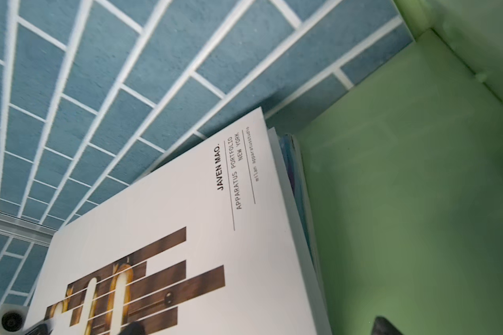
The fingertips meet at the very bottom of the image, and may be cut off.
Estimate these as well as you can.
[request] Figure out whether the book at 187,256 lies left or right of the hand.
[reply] Left
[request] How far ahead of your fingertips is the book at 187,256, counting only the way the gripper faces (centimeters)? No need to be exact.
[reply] ~9 centimeters
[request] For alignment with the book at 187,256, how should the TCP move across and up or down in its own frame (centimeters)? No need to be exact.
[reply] 5 centimeters left and 5 centimeters down
